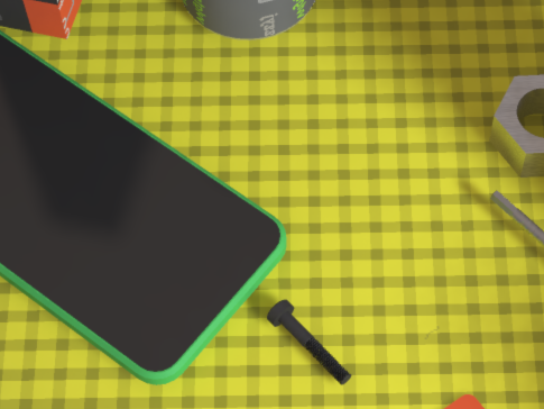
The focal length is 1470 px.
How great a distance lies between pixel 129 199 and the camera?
51.1 centimetres

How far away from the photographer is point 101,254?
0.501 meters

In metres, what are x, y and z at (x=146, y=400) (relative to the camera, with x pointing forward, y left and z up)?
(0.484, 0.041, -0.065)

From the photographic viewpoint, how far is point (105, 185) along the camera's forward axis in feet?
1.688

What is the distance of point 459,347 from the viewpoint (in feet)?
1.606

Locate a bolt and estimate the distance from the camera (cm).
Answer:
[306,339], 48.5 cm

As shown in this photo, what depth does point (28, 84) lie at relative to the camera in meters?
0.536

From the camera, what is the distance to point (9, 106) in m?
0.532

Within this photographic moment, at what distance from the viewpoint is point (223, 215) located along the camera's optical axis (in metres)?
0.507

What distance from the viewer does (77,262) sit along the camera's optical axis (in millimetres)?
500

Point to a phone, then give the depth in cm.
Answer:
(72,201), 51.2 cm
